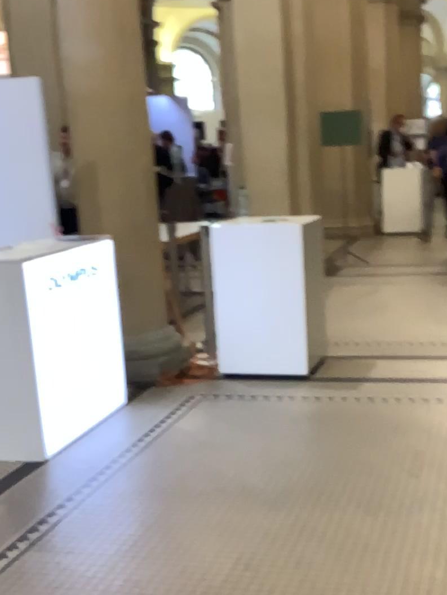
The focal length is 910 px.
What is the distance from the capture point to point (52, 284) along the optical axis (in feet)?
15.4

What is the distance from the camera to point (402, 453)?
169 inches

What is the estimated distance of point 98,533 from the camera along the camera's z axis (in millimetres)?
3660

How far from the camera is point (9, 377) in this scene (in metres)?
4.52

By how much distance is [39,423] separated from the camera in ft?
14.9

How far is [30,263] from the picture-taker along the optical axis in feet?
14.9

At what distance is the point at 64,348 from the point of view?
481 cm

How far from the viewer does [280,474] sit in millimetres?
4165

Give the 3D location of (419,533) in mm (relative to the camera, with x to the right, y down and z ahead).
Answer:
(753, 909, 3423)

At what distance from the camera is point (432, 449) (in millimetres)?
4322
